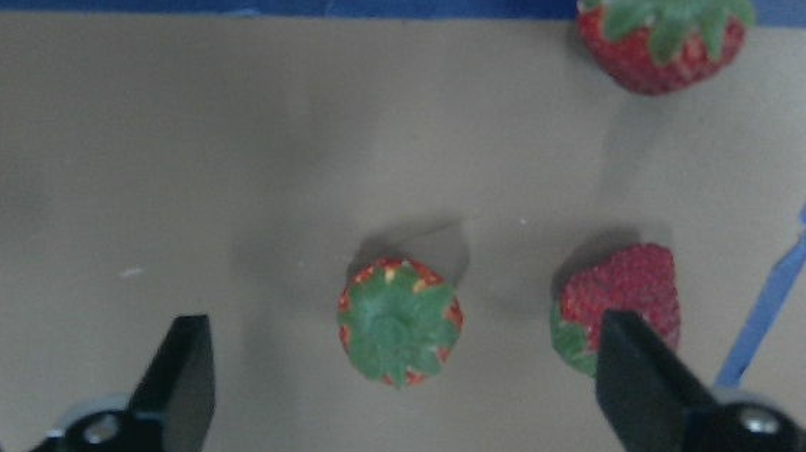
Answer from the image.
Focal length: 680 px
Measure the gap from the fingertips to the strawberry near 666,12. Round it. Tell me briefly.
Close to 9 centimetres.
